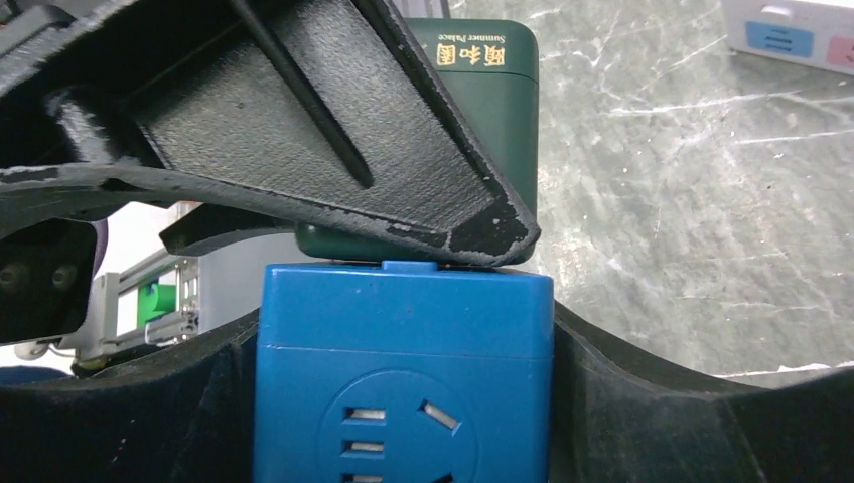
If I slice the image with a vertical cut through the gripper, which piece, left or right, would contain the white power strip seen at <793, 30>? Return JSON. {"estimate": "right"}
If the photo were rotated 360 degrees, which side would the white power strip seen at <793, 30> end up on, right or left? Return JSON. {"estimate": "right"}
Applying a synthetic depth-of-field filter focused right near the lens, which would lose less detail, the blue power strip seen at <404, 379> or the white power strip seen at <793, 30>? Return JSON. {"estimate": "the blue power strip"}
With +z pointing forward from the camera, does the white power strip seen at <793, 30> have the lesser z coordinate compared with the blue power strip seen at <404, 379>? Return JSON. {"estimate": "no"}
